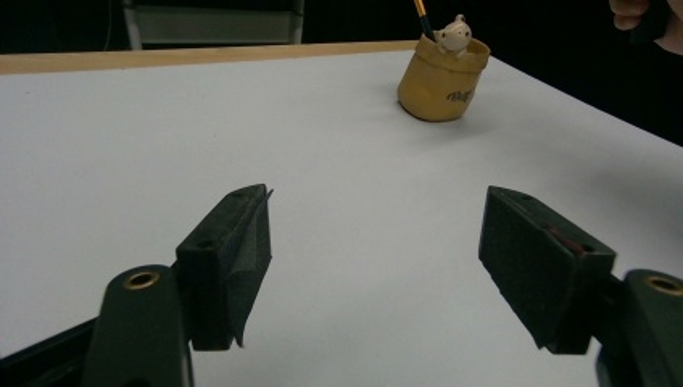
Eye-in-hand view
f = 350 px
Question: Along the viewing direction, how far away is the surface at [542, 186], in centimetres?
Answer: I'd say 33.2 centimetres.

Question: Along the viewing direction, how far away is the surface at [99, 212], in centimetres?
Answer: I'd say 21.1 centimetres.

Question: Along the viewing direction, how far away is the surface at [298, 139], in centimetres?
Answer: I'd say 31.5 centimetres.

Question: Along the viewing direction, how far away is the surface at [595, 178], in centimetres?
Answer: I'd say 36.5 centimetres.

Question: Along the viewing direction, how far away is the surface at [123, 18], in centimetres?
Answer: I'd say 138.7 centimetres.

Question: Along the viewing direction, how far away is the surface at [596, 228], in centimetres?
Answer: I'd say 29.8 centimetres.

